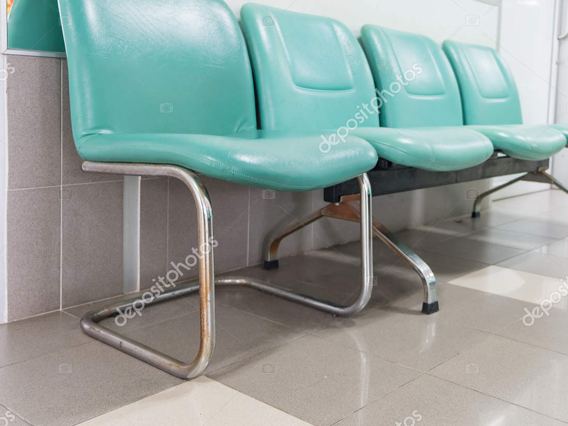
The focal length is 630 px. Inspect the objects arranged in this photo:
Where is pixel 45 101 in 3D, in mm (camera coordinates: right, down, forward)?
(-602, -283, 1625)

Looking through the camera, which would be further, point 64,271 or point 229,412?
point 64,271

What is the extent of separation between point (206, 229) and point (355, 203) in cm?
77

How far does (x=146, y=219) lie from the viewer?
72.6 inches

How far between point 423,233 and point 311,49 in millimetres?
1106

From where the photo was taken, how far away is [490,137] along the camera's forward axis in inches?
82.5

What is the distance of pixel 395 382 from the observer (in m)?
1.29

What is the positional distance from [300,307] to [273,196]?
1.85 feet

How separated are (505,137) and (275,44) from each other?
2.74 feet

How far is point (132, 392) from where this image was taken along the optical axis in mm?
1241

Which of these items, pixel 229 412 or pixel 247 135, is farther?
pixel 247 135

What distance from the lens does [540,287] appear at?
198cm

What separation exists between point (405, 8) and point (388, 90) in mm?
628

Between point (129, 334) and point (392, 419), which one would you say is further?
point (129, 334)

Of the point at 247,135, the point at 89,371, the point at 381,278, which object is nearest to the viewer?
the point at 89,371

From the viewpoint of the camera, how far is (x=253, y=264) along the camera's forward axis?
7.22ft

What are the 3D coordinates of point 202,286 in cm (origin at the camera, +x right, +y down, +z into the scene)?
(-16, 14, 127)

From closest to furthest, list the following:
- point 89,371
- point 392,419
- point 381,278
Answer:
1. point 392,419
2. point 89,371
3. point 381,278

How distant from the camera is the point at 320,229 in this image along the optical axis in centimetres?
245

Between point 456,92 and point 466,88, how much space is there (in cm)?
12

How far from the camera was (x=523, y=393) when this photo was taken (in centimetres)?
123

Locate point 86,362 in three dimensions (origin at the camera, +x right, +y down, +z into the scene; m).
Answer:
(-0.41, 0.31, 1.38)

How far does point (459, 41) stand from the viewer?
308 cm
